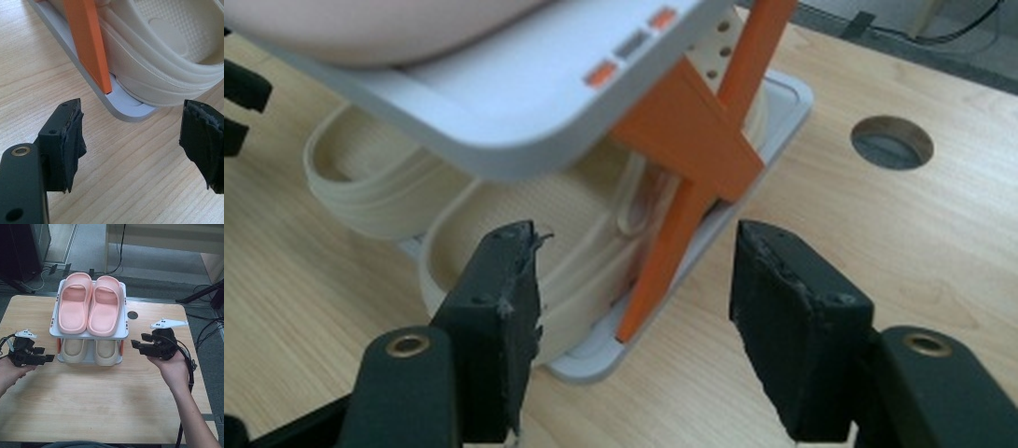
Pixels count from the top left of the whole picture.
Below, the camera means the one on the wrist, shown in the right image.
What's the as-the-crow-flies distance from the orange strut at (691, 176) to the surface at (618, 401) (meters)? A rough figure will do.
0.12 metres

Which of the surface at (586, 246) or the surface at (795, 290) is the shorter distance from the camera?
the surface at (795, 290)

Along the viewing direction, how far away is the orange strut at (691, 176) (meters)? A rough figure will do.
0.20 metres

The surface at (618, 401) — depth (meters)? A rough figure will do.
0.25 metres

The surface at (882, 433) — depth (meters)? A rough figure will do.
0.07 metres

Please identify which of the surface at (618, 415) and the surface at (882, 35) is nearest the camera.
the surface at (618, 415)

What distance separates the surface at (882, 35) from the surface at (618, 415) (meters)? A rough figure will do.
1.51 metres

